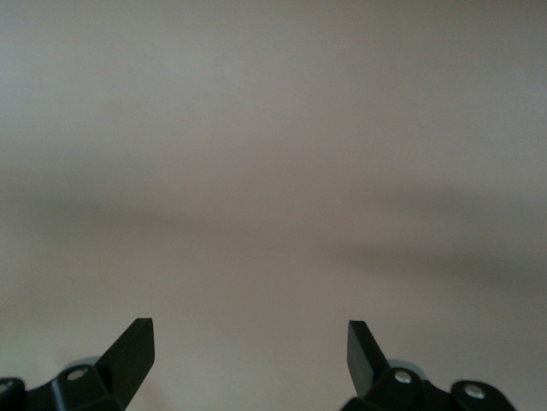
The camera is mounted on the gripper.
From the camera's point of view, which is nearer: point <175, 292> or point <428, 184>?
Answer:
Looking at point <175, 292> and point <428, 184>, the camera sits closer to point <428, 184>.
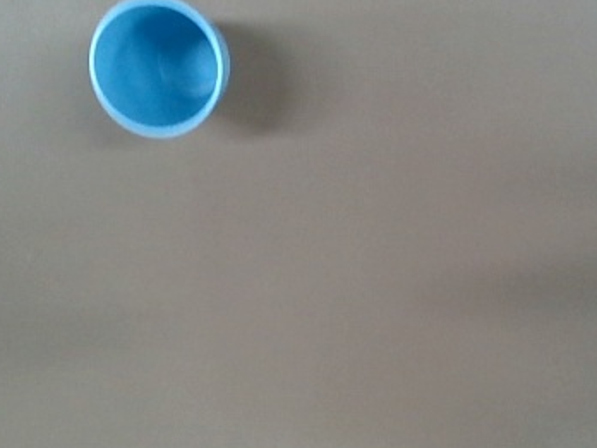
From the camera's point of view, which is nearer: point <448, 16> or point <520, 387>?
Answer:
Looking at point <448, 16> and point <520, 387>, the camera sits closer to point <448, 16>.
